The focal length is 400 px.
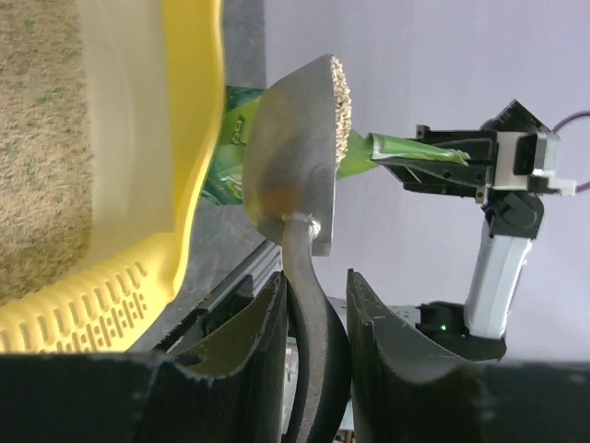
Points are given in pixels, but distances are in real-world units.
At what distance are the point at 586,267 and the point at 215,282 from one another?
0.792m

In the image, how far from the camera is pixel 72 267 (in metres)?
0.385

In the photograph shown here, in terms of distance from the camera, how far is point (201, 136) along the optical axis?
358 mm

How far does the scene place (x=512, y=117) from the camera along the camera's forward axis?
1.496 ft

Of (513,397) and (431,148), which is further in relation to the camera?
(431,148)

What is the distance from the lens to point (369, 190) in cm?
92.0

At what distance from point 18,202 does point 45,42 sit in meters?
0.131

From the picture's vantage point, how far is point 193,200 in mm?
374

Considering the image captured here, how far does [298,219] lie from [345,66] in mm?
778

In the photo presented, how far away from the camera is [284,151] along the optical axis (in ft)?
0.546

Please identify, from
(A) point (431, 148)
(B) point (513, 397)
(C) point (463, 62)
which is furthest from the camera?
(C) point (463, 62)

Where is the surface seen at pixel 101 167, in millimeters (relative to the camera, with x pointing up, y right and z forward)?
(53, -188, 401)

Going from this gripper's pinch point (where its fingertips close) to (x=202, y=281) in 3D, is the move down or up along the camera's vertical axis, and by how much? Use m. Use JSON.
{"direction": "down", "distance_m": 0.077}

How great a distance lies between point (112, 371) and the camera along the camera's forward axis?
0.034 metres

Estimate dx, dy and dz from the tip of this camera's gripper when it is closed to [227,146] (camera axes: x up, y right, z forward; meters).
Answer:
(0.086, -0.069, 0.214)

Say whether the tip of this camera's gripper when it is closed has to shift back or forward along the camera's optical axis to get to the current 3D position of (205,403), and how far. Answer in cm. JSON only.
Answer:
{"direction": "back", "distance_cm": 9.9}

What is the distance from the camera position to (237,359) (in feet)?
0.227

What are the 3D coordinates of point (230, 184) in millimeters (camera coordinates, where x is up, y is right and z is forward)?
(37, -63, 398)

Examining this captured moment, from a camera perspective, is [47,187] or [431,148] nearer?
[47,187]

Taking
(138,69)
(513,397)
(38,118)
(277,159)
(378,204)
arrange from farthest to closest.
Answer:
(378,204), (138,69), (38,118), (277,159), (513,397)

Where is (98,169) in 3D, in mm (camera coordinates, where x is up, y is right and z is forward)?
(51, -191, 401)

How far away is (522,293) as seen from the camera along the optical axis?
0.889 m

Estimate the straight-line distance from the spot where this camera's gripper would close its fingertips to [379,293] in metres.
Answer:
0.875

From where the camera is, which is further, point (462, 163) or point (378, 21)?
point (378, 21)

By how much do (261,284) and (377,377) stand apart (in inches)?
32.64

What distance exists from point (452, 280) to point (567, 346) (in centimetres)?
31.6

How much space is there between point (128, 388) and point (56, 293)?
0.288 metres
